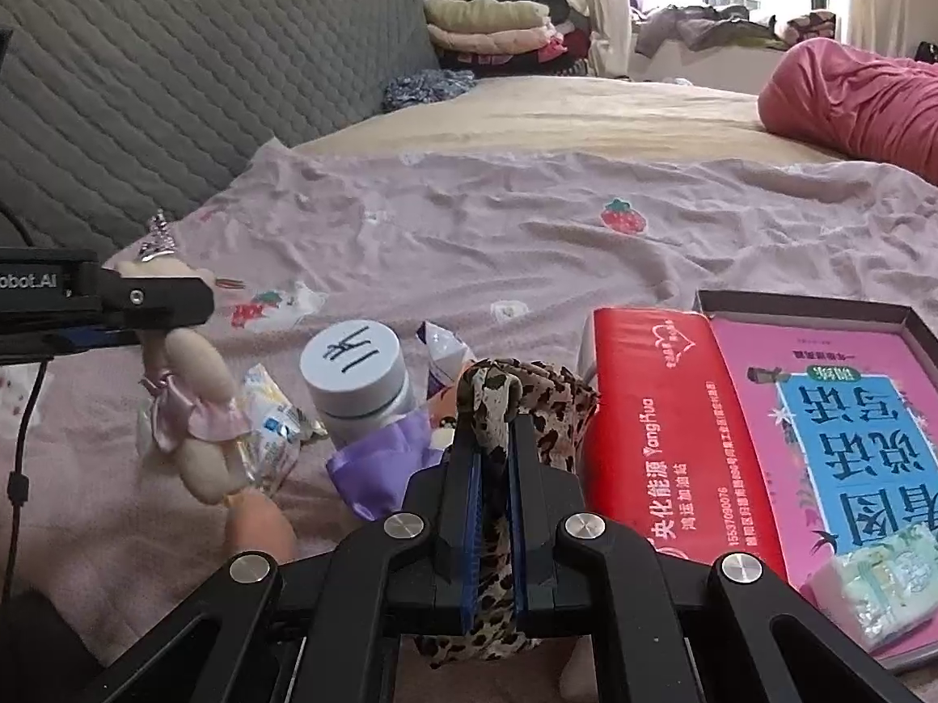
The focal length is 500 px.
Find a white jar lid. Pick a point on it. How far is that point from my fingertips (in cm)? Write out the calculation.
Where the fingertips would meet: at (502, 434), depth ≈ 12.9 cm
White jar lid: at (352, 365), depth ≈ 21.9 cm
Ahead = object depth − fingertip depth = 21.9 − 12.9 = 9.0 cm
Right of the fingertips ≈ -6.7 cm
Down from the fingertips ≈ -0.5 cm
Straight-line distance = √(ahead² + right² + down²) = √(9.0² + (-6.7)² + (-0.5)²) = 11.2 cm
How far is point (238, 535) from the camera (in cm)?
20.3
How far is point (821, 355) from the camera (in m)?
0.34
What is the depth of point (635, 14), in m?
2.60
